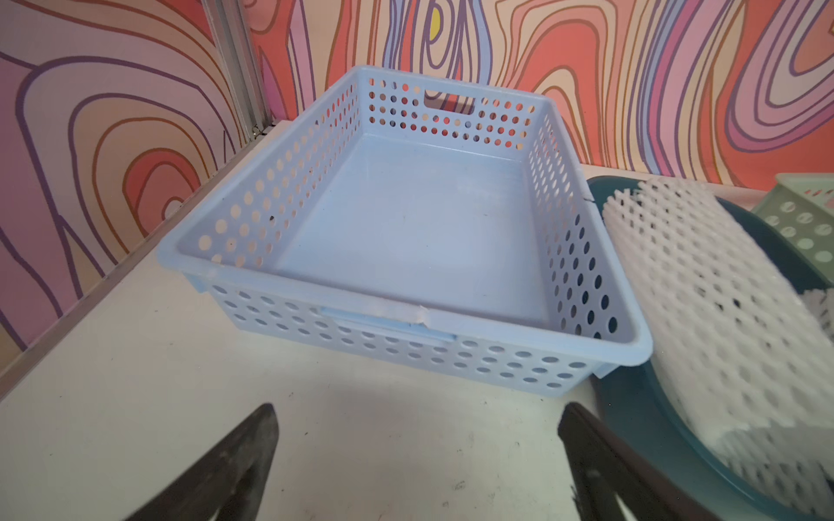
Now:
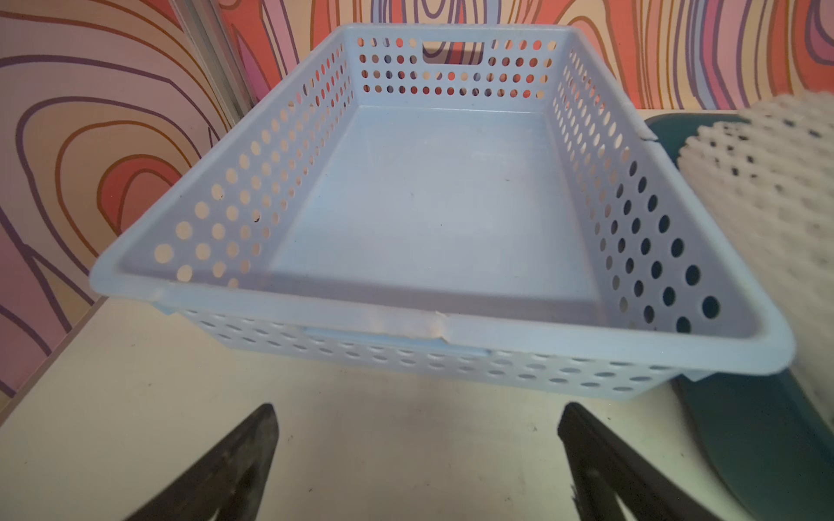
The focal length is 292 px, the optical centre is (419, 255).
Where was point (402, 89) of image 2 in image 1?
[403, 125]
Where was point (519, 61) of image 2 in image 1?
[503, 117]
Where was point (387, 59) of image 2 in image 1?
[393, 99]
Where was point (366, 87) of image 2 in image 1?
[372, 119]
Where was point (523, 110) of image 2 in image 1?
[505, 157]
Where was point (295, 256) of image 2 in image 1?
[299, 258]
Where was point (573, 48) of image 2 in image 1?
[547, 114]
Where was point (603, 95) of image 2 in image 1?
[564, 159]
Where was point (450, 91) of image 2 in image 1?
[444, 133]
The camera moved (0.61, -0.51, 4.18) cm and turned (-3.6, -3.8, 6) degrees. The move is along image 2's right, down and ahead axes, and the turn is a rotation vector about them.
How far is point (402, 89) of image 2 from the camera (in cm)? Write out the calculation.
Same point in image 1: (403, 125)
Lens distortion: small, but non-square pixels can throw off triangulation
Depth ≈ 35.3 cm
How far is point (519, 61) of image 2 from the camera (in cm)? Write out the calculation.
Same point in image 1: (503, 117)
Lens distortion: small, but non-square pixels can throw off triangulation
Depth ≈ 32.0 cm
